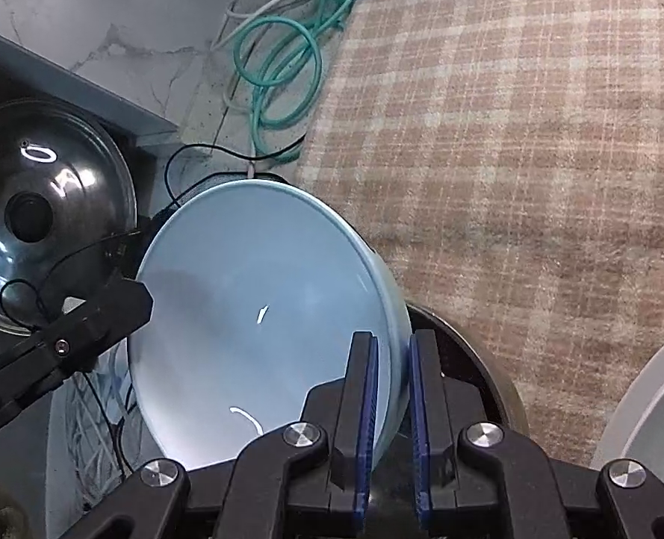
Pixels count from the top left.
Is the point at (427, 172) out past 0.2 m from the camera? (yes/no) yes
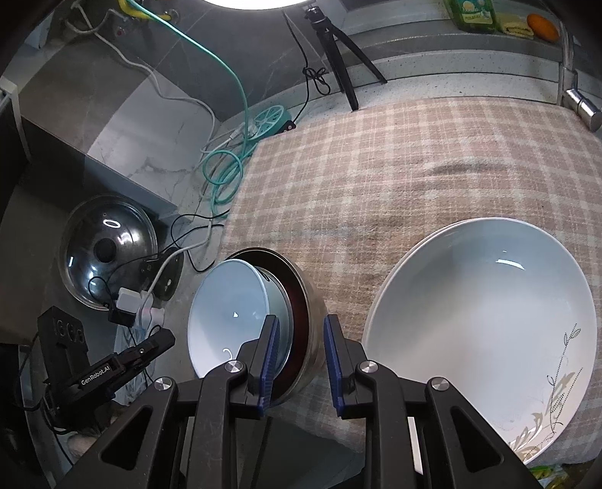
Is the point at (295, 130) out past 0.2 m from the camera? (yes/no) yes
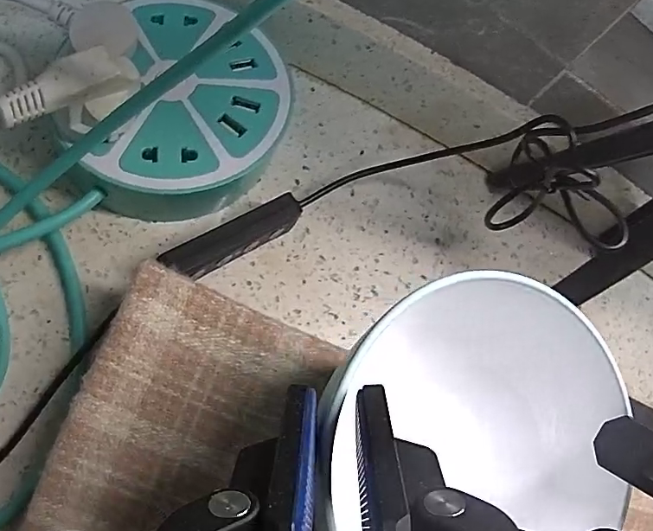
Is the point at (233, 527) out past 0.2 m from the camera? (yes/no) no
